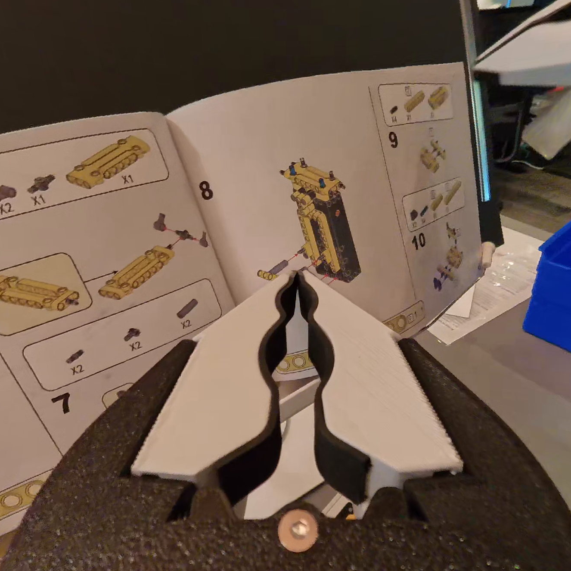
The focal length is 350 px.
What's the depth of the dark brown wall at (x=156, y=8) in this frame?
The dark brown wall at (x=156, y=8) has a depth from the camera of 13.4 cm.
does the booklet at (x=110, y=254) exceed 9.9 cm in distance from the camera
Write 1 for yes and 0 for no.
1
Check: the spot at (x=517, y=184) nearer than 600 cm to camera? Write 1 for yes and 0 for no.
1
